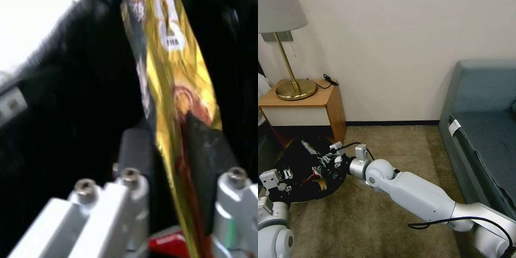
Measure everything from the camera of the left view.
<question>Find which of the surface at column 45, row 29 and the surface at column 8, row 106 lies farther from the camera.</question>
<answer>surface at column 45, row 29</answer>
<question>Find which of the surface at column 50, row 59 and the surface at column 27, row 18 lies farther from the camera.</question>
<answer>surface at column 27, row 18</answer>
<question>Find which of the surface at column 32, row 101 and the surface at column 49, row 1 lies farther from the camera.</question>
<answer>surface at column 49, row 1</answer>
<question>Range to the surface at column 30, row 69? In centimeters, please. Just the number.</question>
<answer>19.8</answer>
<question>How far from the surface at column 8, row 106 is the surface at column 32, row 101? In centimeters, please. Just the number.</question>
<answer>1.8</answer>
